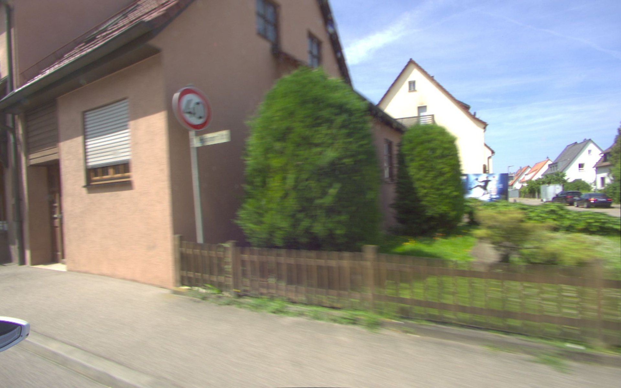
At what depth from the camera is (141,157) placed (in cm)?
495

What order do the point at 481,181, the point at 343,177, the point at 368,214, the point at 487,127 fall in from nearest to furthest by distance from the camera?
the point at 343,177, the point at 368,214, the point at 481,181, the point at 487,127

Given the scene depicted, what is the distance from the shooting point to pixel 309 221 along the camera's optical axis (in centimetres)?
416

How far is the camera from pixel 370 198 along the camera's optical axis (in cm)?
437

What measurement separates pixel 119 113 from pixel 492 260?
6494mm

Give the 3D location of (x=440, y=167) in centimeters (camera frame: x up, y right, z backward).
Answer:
(75, 312, -764)

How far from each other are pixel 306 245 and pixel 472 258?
330cm

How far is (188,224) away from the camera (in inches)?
194

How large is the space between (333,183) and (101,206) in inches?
170

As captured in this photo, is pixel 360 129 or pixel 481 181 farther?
pixel 481 181

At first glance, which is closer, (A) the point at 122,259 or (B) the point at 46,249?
(A) the point at 122,259

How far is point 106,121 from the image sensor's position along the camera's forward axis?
5.51 m

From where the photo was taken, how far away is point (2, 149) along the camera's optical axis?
8361 millimetres

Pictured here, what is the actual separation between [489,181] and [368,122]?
21.1 m

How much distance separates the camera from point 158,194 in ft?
15.6

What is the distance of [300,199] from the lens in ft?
13.6

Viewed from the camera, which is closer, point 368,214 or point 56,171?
point 368,214

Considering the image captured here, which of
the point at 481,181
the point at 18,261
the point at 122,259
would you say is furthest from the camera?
the point at 481,181

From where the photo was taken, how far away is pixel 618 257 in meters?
5.84

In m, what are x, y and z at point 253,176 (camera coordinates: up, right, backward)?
(0.32, -0.82, -4.54)

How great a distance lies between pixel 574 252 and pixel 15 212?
440 inches

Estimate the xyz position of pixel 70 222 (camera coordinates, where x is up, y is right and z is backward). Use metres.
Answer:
(-0.42, -4.73, -6.24)

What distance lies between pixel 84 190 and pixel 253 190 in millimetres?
3642
